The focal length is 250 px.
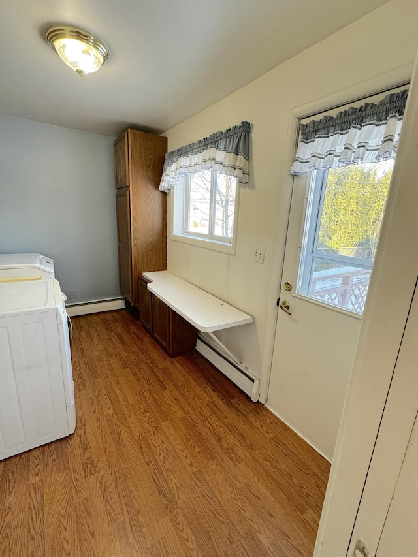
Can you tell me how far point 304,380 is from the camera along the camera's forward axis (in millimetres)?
1641

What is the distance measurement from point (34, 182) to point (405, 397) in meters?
3.68

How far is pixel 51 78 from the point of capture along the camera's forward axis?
6.04 feet

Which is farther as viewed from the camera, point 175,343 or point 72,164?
point 72,164

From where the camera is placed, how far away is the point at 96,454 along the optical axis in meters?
1.51

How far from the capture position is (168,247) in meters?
3.16

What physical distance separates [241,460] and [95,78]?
109 inches

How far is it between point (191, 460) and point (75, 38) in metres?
2.50

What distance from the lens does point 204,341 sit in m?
2.59

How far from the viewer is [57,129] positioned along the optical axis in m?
2.91

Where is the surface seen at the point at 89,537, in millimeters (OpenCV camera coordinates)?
(-537, 1165, 1124)

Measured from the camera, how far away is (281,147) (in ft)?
5.23

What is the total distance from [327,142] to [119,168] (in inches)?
97.4

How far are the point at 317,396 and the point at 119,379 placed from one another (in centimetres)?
161

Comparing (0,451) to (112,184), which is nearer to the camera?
(0,451)

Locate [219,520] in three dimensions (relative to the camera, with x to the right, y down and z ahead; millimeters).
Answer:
(52, 1177, 1216)

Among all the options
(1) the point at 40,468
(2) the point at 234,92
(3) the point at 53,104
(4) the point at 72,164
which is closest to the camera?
(1) the point at 40,468

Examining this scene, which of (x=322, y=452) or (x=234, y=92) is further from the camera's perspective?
(x=234, y=92)

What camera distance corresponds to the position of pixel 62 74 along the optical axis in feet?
5.85

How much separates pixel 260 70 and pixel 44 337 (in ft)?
6.94

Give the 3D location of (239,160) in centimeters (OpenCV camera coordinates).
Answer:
(22, -84, 179)

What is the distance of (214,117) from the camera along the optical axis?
2141 mm

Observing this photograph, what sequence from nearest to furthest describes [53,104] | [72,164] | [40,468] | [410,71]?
1. [410,71]
2. [40,468]
3. [53,104]
4. [72,164]
